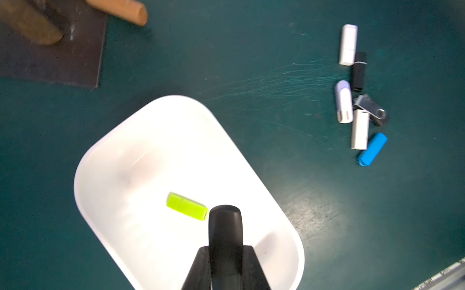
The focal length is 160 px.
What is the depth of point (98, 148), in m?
0.163
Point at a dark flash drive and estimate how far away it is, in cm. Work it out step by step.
Location: (359, 65)
Endpoints: (355, 92), (361, 51)
Size in the image = sqrt((361 - 355)**2 + (92 - 51)**2) = 41 px
True size ~ 6.1 cm
Depth = focal length * true size / size in the image = 160 * 6.1 / 41 = 23.8 cm
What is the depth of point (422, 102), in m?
0.258
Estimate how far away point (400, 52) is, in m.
0.260
